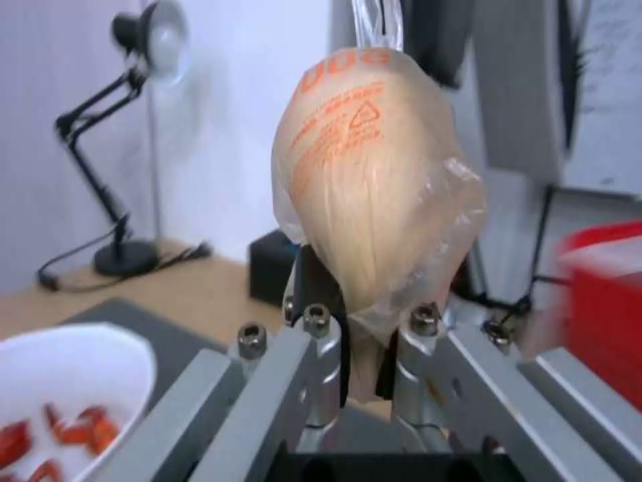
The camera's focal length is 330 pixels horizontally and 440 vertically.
From this vantage point, how far off is the spot at [207, 124]?

approx. 839 millimeters

From the camera, how far is the spot at [269, 51]?

approx. 732 millimeters

Identify whichever of the spot at [528, 244] and the spot at [113, 274] lies farther from the camera.

the spot at [528, 244]

